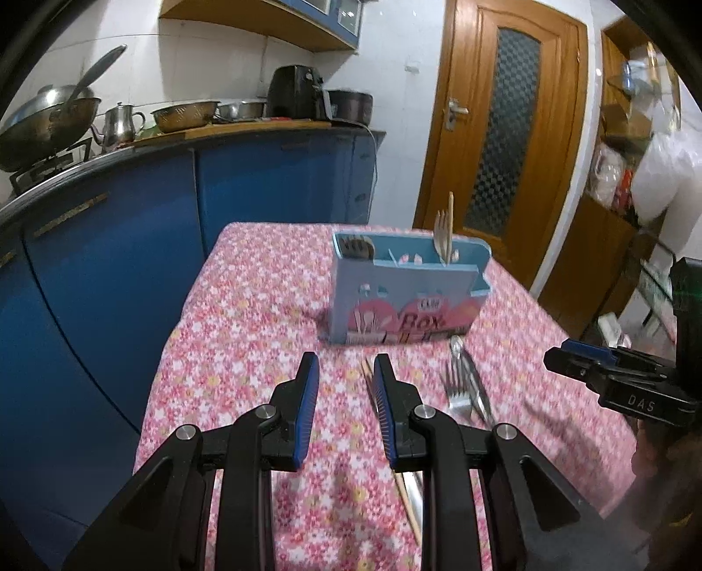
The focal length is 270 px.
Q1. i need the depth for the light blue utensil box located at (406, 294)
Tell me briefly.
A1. Approximately 265 mm.

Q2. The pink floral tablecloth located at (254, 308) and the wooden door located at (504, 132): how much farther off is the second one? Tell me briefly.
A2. I'd say 762 mm.

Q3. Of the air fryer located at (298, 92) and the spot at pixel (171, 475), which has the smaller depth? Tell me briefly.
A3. The nearer one is the spot at pixel (171, 475).

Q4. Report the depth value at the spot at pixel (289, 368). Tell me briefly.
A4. Roughly 262 mm.

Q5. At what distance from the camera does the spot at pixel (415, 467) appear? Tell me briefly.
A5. Close to 63 mm.

